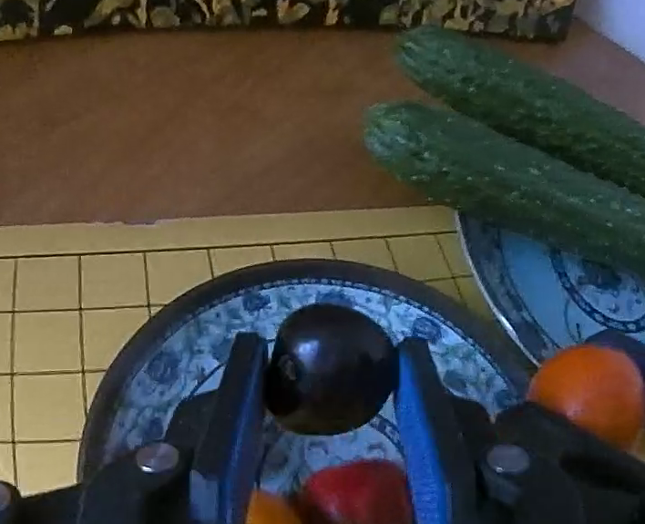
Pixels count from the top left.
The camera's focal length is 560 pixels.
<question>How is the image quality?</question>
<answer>Slightly soft and a bit dim</answer>
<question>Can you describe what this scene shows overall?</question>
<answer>A gripper with dark jaws and blue inner pads holds a dark, round, shiny object above a blue-and-white patterned plate with red and orange items on it. To the right are two green cucumbers and an orange fruit by a second patterned plate. Part of the brown surface is covered by a yellow sheet with a black grid.</answer>
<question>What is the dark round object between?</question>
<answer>The dark round object is between the two jaws of the gripper.</answer>
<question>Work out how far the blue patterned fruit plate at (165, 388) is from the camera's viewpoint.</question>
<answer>15.6 centimeters</answer>
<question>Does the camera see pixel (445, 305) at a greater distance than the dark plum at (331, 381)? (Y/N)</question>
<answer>Y</answer>
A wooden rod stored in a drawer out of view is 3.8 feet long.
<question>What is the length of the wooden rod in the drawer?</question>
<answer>The wooden rod is 3.8 feet long.</answer>
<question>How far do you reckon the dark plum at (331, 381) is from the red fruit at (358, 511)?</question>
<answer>4.2 centimeters</answer>
